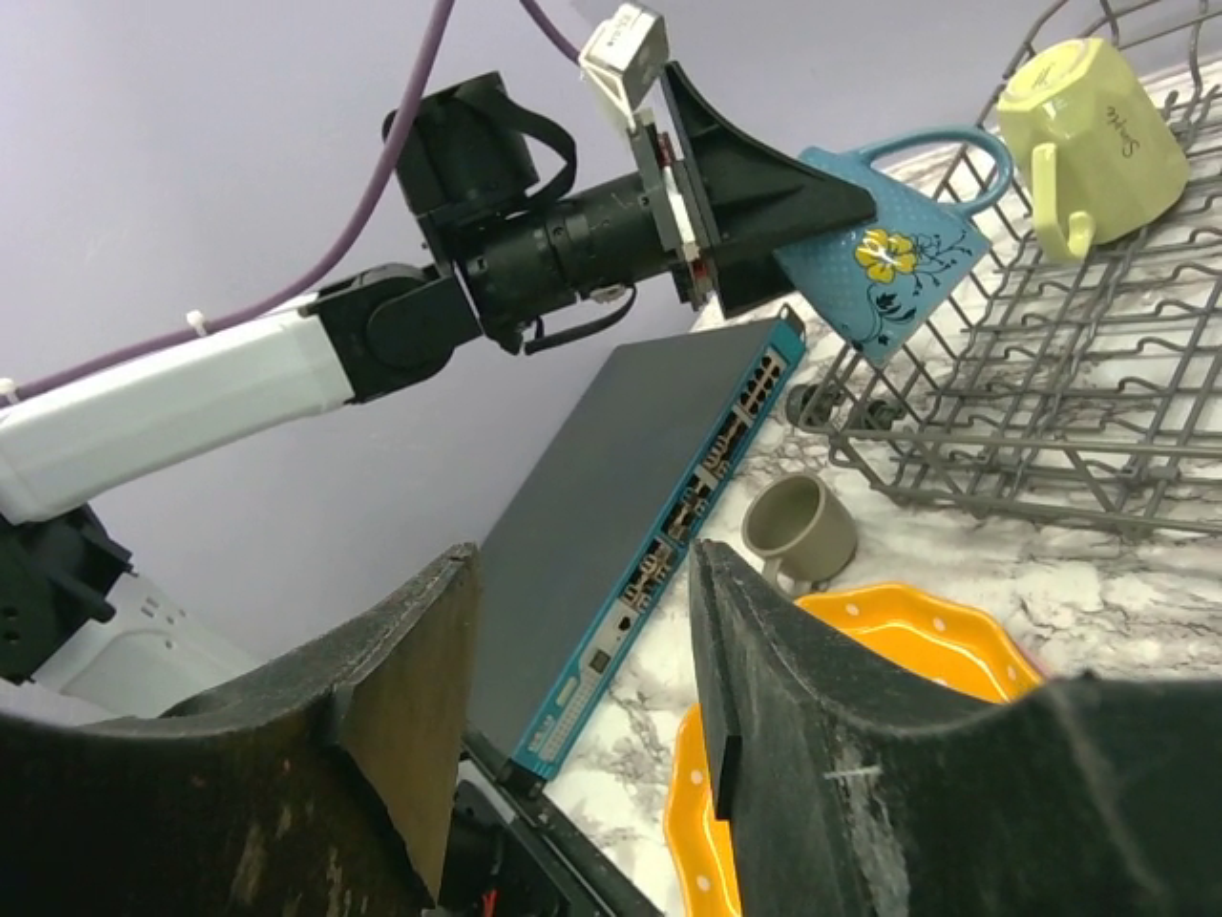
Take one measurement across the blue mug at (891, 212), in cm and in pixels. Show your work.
Physical size ≈ 9.7 cm
Endpoints: (821, 149), (963, 277)
Size in pixels = √((963 − 821)² + (277 − 149)²) = 191 px
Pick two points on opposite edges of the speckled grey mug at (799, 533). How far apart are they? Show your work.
Physical size ≈ 7.7 cm
Endpoints: (770, 483), (827, 580)
Size in pixels = √((827 − 770)² + (580 − 483)²) = 113 px
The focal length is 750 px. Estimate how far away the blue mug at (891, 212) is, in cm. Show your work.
Depth = focal length × physical size / size in pixels = 750 × 9.7 / 191 = 38.1 cm
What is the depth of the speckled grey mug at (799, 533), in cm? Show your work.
Depth = focal length × physical size / size in pixels = 750 × 7.7 / 113 = 51.1 cm
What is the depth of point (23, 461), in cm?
36.0
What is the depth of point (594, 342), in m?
0.920
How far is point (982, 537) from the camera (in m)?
0.441
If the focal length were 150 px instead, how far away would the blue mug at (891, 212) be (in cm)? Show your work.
Depth = focal length × physical size / size in pixels = 150 × 9.7 / 191 = 7.6 cm
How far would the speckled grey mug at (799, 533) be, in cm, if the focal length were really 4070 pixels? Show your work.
Depth = focal length × physical size / size in pixels = 4070 × 7.7 / 113 = 277.3 cm
